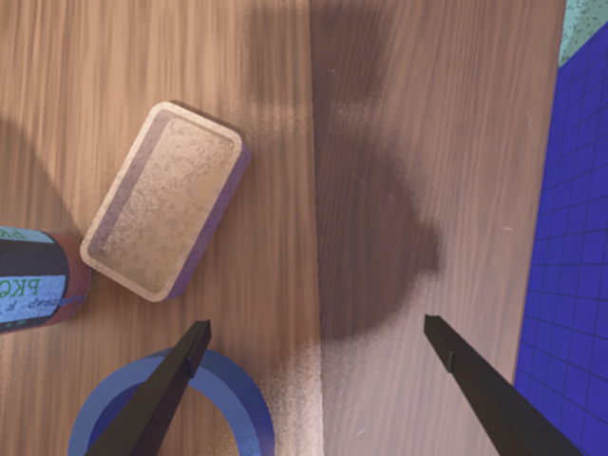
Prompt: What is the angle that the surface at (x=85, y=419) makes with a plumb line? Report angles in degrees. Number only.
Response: 90

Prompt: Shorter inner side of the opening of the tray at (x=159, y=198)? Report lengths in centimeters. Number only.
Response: 5.0

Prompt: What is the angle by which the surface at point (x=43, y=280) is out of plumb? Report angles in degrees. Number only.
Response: 0

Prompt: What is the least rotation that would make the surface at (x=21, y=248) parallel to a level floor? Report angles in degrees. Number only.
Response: 90

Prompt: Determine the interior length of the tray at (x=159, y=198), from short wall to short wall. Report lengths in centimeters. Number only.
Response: 8.9

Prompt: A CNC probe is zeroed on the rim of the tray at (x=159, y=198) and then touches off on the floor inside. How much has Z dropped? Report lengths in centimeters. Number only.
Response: 1.2

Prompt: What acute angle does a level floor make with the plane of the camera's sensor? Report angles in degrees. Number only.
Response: 11

